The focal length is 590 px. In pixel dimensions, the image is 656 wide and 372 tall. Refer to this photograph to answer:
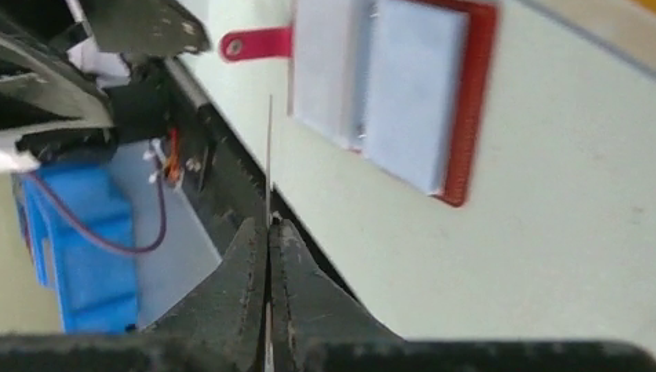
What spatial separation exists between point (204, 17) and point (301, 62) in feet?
0.541

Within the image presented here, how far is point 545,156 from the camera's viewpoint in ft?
0.888

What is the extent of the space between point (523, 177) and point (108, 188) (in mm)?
674

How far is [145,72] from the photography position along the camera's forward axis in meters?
0.622

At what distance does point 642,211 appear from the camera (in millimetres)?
242

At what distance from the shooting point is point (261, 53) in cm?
40.5

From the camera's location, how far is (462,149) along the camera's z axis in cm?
30.4

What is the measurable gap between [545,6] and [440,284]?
16.2cm

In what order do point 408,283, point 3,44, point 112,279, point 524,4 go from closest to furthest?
point 3,44
point 524,4
point 408,283
point 112,279

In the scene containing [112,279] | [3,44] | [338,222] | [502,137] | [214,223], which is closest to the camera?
[3,44]

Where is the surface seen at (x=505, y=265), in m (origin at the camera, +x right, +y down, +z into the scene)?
(0.086, 0.039, 0.303)

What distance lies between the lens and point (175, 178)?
625 mm

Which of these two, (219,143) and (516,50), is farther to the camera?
(219,143)

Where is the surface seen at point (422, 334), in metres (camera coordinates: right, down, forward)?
(0.056, 0.089, 0.368)

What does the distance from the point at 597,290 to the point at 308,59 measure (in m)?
0.214

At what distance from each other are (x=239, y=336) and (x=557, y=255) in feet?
0.756

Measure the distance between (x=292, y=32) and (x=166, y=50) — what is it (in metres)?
0.154

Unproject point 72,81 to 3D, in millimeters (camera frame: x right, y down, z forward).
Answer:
(-92, -38, 205)

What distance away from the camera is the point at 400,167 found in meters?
0.334

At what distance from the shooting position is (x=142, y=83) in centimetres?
58.8

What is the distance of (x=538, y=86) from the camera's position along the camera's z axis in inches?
10.46

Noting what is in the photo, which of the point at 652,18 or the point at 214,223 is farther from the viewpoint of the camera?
the point at 214,223

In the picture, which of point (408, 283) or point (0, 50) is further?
point (408, 283)
